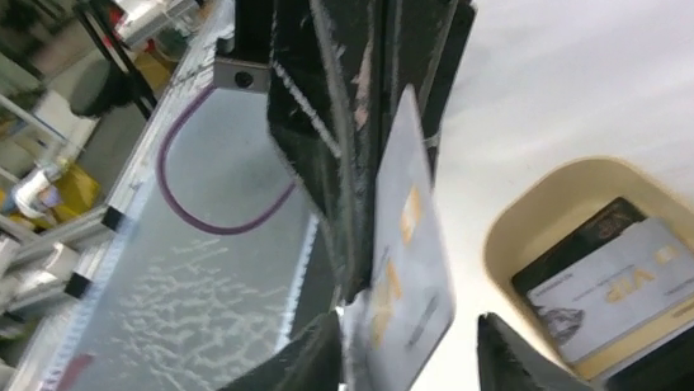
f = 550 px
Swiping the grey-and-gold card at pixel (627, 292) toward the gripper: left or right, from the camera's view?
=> Left
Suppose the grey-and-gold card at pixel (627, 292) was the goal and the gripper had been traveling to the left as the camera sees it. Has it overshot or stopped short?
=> Overshot
